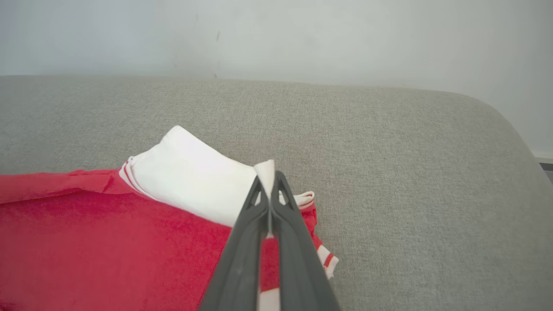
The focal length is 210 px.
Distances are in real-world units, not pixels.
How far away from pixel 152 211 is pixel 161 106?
0.16m

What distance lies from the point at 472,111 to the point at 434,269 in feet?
0.81

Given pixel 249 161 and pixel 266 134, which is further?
pixel 266 134

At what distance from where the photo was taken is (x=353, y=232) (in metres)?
0.18

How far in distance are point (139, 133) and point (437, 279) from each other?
33.7 centimetres

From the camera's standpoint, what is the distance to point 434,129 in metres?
0.26

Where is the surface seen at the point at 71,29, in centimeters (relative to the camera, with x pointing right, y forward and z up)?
(-44.7, 42.7, 30.5)

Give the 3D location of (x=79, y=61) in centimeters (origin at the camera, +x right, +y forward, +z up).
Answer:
(-48.2, 49.0, 26.6)

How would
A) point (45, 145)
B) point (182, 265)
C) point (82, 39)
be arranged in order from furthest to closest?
point (82, 39), point (45, 145), point (182, 265)

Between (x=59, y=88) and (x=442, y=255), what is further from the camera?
(x=59, y=88)

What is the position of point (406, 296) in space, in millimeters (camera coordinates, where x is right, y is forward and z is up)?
(100, 159, -98)

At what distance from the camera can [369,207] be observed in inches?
7.75

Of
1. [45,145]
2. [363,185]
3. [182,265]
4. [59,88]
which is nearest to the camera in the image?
[182,265]

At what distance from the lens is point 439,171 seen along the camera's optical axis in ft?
0.73

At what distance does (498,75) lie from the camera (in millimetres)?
390

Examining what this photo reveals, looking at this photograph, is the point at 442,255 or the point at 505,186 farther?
the point at 505,186

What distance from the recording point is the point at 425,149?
238 mm

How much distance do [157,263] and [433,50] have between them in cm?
52.7

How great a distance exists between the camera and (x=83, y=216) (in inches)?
7.58

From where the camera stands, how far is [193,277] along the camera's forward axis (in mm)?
165

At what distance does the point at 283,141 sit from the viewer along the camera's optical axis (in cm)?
24.1

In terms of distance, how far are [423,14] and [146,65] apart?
564mm

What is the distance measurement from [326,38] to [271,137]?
27.0 cm
